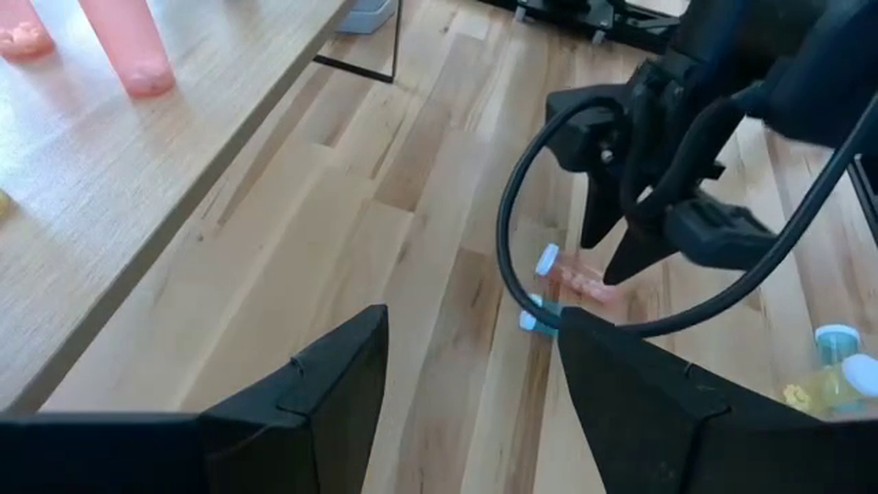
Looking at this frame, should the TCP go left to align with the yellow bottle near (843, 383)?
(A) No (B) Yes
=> A
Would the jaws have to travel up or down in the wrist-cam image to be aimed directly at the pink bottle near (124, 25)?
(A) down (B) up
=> B
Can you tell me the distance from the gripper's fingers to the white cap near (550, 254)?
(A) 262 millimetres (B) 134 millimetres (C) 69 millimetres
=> A
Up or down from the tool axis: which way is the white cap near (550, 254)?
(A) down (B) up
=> A
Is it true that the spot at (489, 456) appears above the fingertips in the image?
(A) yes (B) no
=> B
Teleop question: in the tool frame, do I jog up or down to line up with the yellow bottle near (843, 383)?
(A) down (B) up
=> A
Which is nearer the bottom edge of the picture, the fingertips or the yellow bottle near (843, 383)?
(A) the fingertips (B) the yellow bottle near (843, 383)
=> B
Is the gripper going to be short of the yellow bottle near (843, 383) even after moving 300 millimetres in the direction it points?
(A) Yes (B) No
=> B
